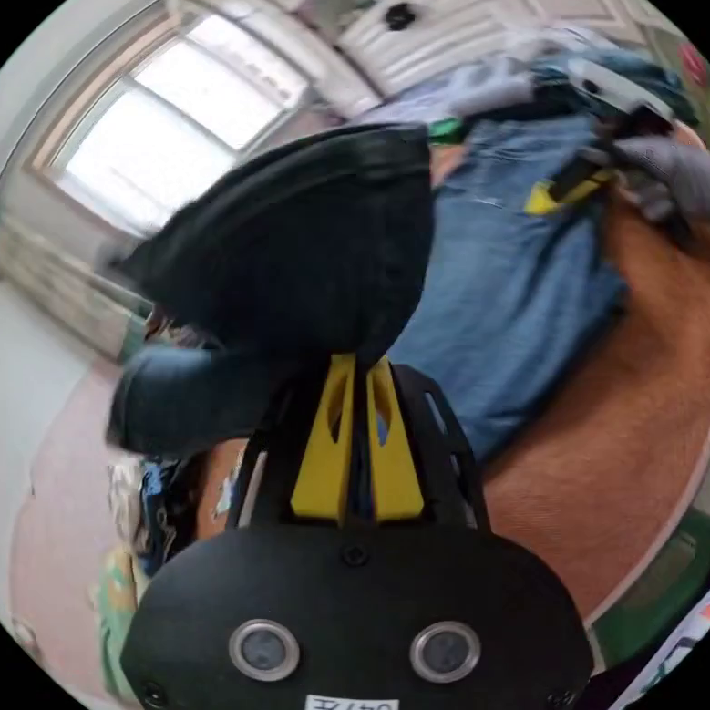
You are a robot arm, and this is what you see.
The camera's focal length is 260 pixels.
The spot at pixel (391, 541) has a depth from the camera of 48 millimeters.
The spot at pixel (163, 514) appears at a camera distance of 578 millimeters.
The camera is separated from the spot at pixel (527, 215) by 305 millimeters.
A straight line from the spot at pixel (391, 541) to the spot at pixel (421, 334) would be 321 millimeters long.
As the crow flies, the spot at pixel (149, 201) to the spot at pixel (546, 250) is 3448 millimeters.
